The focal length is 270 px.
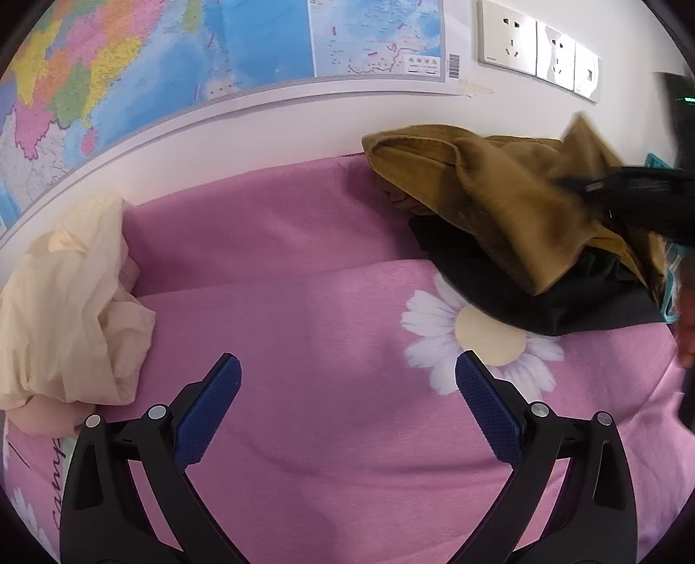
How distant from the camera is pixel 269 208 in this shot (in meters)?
0.278

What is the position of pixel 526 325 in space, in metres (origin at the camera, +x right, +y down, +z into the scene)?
(0.139, 0.034, 0.174)

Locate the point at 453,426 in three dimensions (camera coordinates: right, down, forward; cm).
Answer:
(6.6, 9.0, 14.1)

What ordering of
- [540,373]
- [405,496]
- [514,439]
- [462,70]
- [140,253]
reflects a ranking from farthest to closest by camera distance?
[140,253]
[462,70]
[540,373]
[405,496]
[514,439]

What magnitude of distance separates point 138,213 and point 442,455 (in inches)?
15.70

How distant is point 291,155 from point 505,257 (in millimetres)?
248

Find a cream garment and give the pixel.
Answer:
[64, 303]

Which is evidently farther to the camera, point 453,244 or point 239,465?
point 453,244

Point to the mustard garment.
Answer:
(499, 208)

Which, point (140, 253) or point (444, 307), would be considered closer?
point (444, 307)

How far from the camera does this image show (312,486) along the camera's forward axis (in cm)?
12.1

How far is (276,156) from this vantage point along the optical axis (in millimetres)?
281

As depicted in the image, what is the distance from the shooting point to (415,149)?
196 millimetres

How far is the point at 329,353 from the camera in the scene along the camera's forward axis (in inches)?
7.30

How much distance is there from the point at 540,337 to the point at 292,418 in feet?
0.645

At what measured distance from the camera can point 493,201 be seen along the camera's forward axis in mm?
157

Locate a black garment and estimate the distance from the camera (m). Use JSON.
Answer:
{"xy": [543, 303], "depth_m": 0.170}

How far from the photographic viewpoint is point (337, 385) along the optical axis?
0.168 m

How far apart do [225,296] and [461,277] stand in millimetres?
208

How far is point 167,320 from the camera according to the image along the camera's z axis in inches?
8.32
